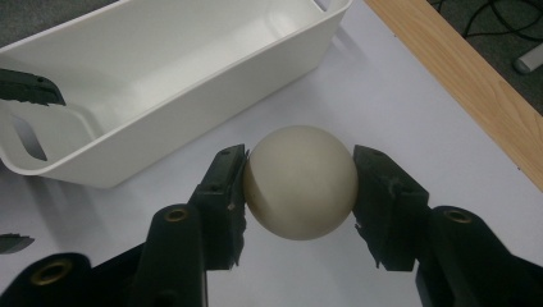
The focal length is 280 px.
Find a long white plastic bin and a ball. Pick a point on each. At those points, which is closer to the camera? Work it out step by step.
Long white plastic bin: pixel (160, 65), depth ≈ 28.8 cm
Ball: pixel (300, 178), depth ≈ 8.8 cm
Depths: 8.8 < 28.8
Answer: ball
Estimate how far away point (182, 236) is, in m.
0.063
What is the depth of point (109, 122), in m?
0.280
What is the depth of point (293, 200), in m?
0.086
